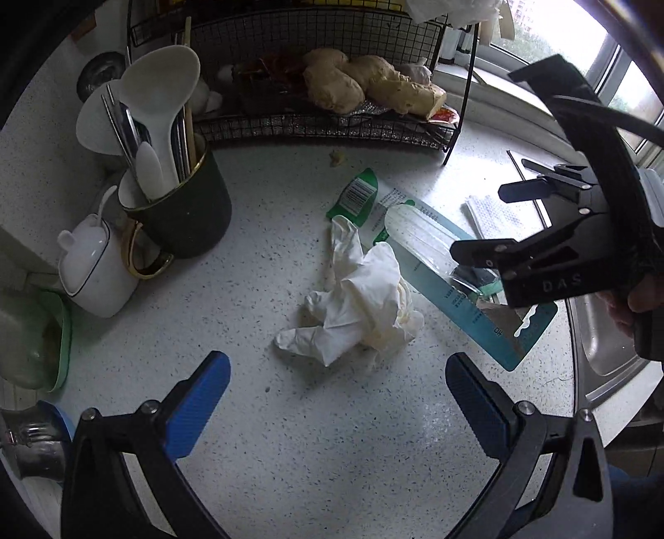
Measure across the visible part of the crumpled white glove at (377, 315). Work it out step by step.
Physical size: about 8.2 cm
Endpoints: (325, 290), (417, 335)
Size in the image = sqrt((417 - 325)^2 + (335 - 290)^2) = 102 px
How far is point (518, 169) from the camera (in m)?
0.334
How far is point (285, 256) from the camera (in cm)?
25.6
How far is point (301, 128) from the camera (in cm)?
28.3
